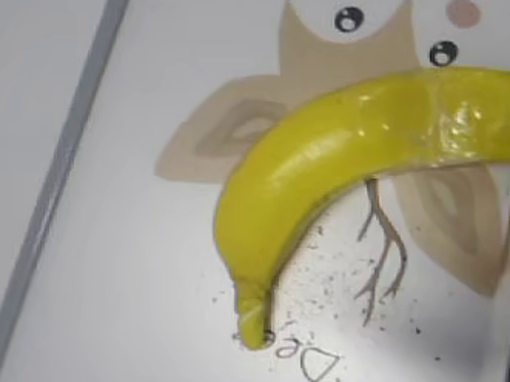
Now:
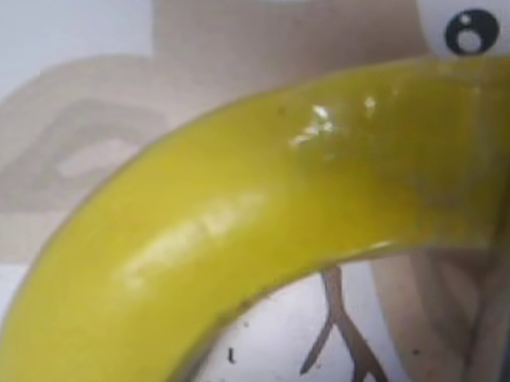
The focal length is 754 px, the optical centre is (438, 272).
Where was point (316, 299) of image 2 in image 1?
[364, 199]
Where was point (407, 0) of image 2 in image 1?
[408, 39]
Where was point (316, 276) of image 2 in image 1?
[364, 186]
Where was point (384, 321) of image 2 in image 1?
[400, 211]
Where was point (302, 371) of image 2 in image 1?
[358, 240]
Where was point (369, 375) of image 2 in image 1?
[393, 241]
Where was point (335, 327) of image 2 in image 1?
[374, 215]
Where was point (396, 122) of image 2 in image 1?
[395, 101]
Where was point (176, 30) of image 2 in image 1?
[290, 60]
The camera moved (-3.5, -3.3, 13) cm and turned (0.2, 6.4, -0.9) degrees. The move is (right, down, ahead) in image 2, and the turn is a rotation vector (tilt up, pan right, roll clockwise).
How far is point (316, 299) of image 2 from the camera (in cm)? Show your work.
Same point in image 1: (364, 199)
Lens distortion: small
Corrected for the turn = (364, 199) rotated by (-0.2, -6.4, 0.9) degrees = (279, 199)
Disparity in y = 199 - 299 = -100 px
Pixels from centre = 199 - 272 = -73 px
Depth = (focal length * move down - pixels from centre * move ahead) / disparity = (754 * (-3.3) - (-73) * 13) / (-100) = (-2488.2 - (-949)) / (-100) = -1539.2 / (-100) = 15.4 cm
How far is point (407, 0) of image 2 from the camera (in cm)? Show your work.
Same point in image 1: (408, 39)
Lens distortion: small
Corrected for the turn = (408, 39) rotated by (-0.2, -6.4, 0.9) degrees = (327, 38)
Disparity in x = 327 - 407 = -80 px
Pixels from centre = 327 - 438 = -111 px
Depth = (focal length * move right - pixels from centre * move ahead) / disparity = (754 * (-3.5) - (-111) * 13) / (-80) = (-2639 - (-1443)) / (-80) = -1196 / (-80) = 14.9 cm
